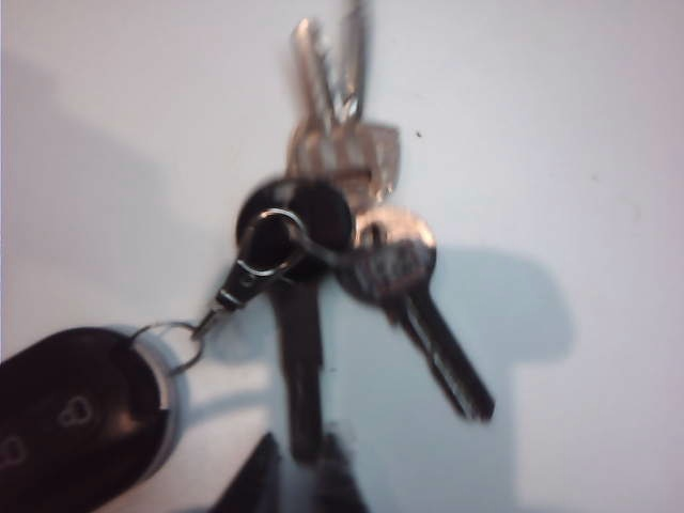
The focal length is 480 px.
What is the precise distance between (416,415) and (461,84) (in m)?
0.076

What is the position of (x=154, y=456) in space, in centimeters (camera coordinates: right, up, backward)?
(-3.7, -3.9, -9.4)

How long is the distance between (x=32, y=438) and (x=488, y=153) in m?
0.110

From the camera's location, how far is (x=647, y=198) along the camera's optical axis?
0.364ft

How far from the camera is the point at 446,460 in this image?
0.100 metres

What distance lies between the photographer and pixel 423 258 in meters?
0.105

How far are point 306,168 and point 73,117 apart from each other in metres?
0.056

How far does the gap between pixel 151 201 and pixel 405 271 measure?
0.194ft

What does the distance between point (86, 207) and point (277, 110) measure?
0.159 feet

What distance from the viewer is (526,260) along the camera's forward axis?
0.355ft

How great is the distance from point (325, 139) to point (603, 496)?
95 mm

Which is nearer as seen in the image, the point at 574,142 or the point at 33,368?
the point at 33,368

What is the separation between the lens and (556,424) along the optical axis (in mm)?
102

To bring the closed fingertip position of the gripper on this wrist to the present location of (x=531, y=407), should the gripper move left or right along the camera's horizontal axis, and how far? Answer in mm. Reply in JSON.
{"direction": "right", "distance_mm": 47}

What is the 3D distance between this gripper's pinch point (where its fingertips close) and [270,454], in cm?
0.8

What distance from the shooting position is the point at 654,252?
109 mm

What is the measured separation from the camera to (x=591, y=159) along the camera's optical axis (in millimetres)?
113

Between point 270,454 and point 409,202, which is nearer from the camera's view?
point 270,454

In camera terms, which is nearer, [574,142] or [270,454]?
[270,454]

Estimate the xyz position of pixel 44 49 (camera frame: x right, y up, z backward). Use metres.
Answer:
(-0.073, 0.049, -0.117)

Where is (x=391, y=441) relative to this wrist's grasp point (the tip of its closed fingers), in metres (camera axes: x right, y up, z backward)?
(0.018, -0.002, -0.005)

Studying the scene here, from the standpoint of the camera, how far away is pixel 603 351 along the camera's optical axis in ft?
0.343

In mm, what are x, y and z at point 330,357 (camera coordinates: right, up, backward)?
(-4, -22, -104)

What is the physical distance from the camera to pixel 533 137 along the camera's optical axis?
113 mm
